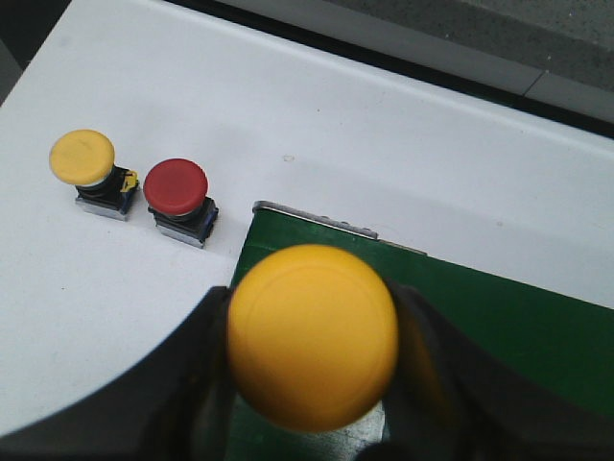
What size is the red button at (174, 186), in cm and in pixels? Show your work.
True size ≈ 3.8 cm
Edges: (143, 186), (207, 186)
Size in the image = 207 - 143 = 64 px
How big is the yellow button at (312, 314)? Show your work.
True size ≈ 4.1 cm
Edges: (312, 245), (312, 431)
Size in the image = 431 - 245 = 186 px
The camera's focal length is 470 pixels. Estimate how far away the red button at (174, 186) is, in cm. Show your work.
Distance = focal length · true size / size in the image = 470 · 3.8 / 64 = 27.9 cm
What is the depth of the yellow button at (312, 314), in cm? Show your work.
Distance = focal length · true size / size in the image = 470 · 4.1 / 186 = 10.4 cm
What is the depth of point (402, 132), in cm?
40.9
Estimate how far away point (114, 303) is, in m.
0.333
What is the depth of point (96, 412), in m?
0.067
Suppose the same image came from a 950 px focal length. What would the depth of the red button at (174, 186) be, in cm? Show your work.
Distance = focal length · true size / size in the image = 950 · 3.8 / 64 = 56.4 cm
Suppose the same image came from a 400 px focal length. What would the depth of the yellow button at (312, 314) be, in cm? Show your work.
Distance = focal length · true size / size in the image = 400 · 4.1 / 186 = 8.8 cm
